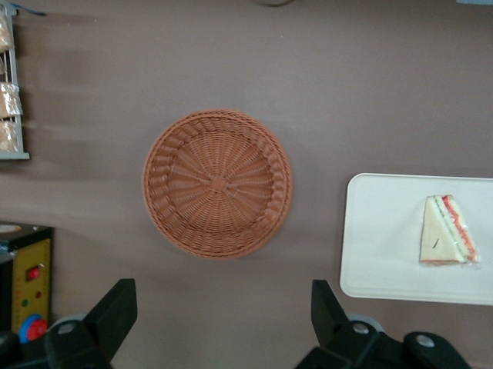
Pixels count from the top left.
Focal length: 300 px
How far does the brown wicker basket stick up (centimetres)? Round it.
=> 6
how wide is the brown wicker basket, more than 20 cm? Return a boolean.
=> true
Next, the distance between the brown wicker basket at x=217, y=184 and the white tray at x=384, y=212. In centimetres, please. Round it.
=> 35
